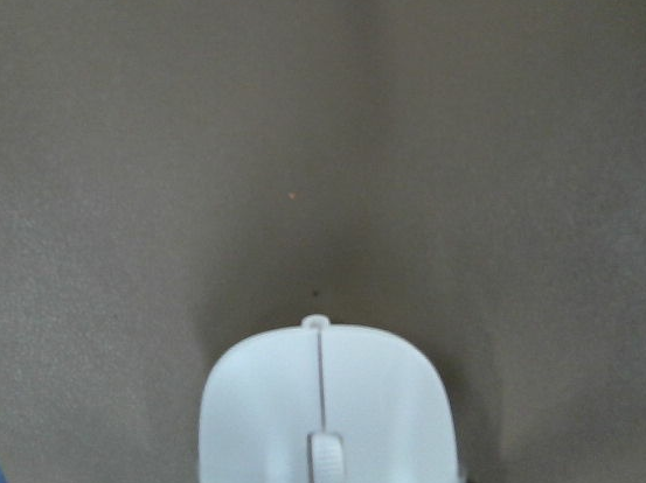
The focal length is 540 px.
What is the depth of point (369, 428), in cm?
11.3
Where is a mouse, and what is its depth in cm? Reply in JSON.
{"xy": [325, 414], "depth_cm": 11.3}
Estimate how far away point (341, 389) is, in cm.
11.2
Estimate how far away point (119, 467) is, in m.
0.157
